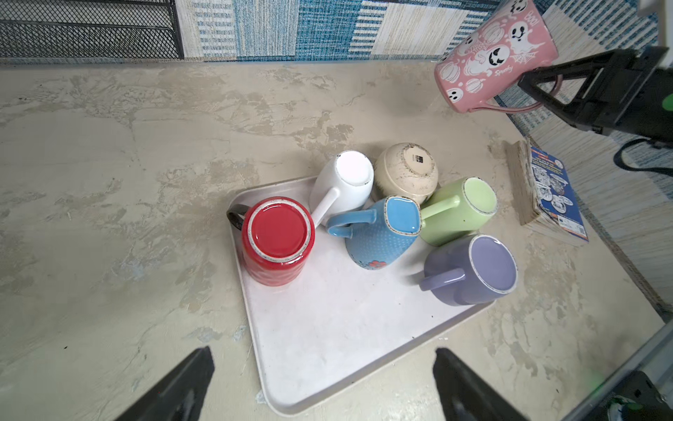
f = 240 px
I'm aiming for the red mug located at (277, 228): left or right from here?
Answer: Left, as far as I can tell.
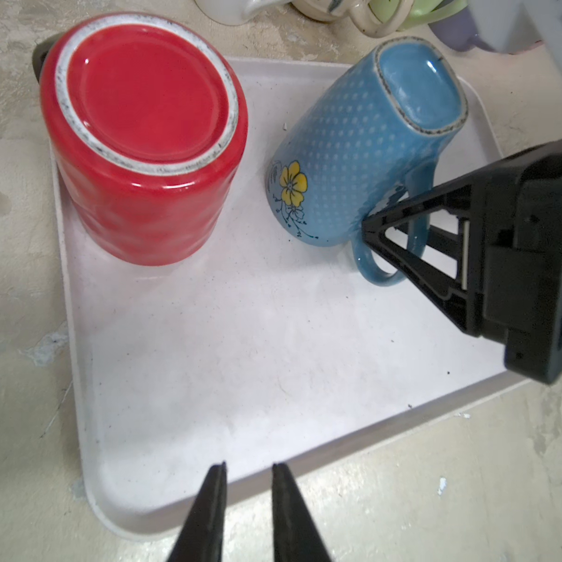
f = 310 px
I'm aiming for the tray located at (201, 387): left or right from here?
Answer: Left, as far as I can tell.
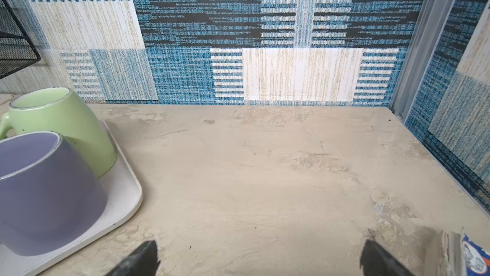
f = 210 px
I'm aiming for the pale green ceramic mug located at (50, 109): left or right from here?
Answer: Left, as far as I can tell.
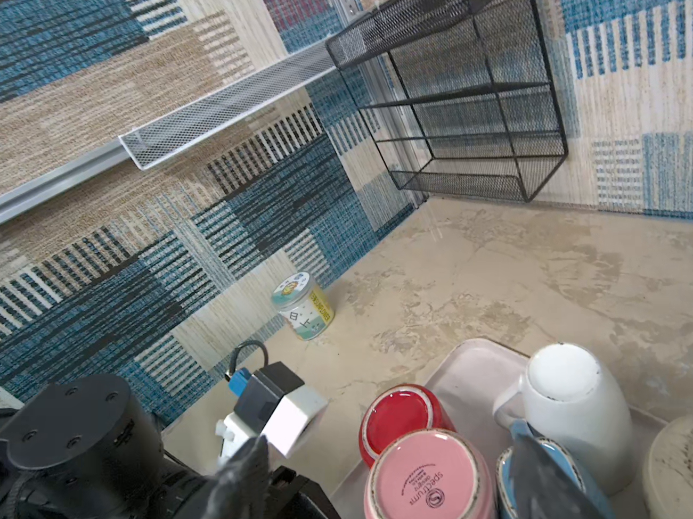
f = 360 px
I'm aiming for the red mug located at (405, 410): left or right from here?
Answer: Right, as far as I can tell.
